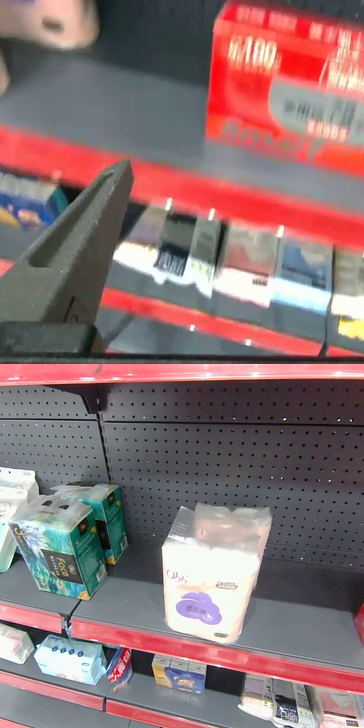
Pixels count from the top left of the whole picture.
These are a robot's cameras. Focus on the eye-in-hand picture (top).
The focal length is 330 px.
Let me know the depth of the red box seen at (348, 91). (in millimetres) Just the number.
267
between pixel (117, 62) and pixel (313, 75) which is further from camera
pixel (117, 62)
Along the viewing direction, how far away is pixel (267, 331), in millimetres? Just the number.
644
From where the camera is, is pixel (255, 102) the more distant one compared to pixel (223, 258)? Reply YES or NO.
NO
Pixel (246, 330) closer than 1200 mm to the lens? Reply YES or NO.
YES
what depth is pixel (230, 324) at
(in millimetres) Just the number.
661
